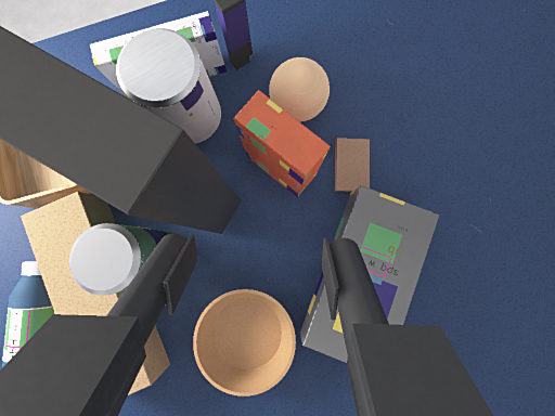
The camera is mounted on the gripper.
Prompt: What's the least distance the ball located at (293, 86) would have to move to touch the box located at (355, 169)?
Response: 0.036 m

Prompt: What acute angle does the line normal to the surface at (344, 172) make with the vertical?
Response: 0 degrees

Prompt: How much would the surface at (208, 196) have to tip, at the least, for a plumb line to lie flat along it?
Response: 0 degrees

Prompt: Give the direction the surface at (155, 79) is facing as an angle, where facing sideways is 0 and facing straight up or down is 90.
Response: 90 degrees

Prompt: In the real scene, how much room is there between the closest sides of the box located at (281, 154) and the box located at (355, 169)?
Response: 0.024 m

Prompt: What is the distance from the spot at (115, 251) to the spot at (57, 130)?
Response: 0.114 m

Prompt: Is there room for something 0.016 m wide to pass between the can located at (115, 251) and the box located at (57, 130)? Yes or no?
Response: yes

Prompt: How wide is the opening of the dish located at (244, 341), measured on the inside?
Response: 0.097 m

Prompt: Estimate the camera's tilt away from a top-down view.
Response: 7 degrees

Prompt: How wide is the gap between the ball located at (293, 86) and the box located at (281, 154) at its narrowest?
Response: 0.023 m

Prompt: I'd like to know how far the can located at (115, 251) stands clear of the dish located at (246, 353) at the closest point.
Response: 0.050 m

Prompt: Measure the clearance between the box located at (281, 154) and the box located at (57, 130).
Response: 0.044 m

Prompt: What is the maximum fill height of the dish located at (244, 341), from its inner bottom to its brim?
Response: 0.032 m

